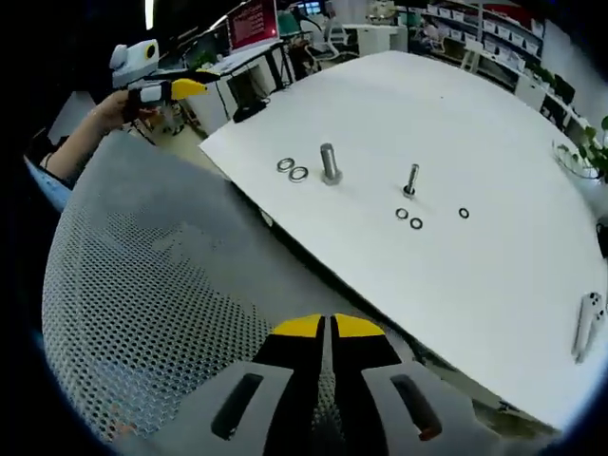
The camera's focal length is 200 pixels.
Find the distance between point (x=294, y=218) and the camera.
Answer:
29.9 centimetres
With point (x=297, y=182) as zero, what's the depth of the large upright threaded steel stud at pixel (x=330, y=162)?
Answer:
-4.7 centimetres
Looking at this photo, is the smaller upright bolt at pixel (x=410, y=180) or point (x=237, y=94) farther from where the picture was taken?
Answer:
point (x=237, y=94)
